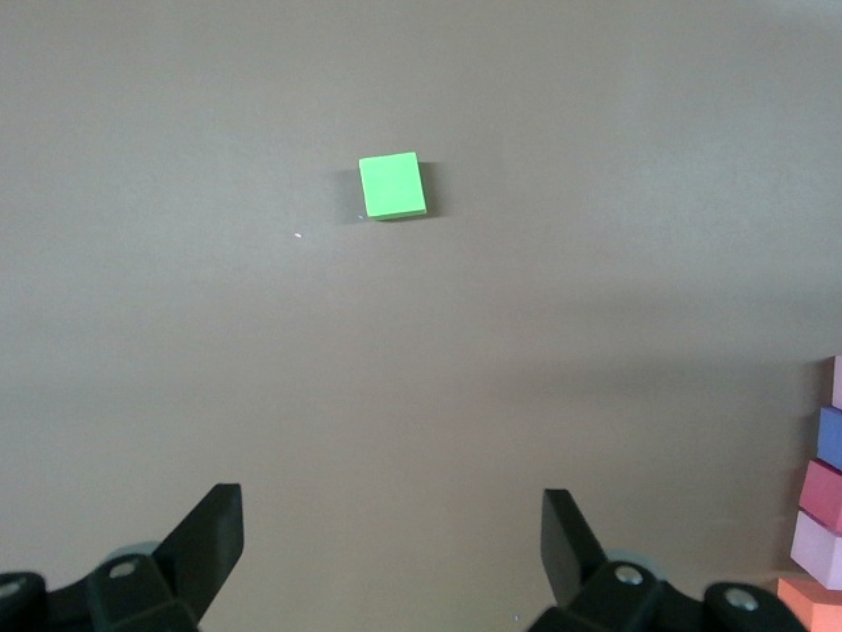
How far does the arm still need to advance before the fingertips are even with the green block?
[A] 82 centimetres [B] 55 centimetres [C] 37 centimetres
C
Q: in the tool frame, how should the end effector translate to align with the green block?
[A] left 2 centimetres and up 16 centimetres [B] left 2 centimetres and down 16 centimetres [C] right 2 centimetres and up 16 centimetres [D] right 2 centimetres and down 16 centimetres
A
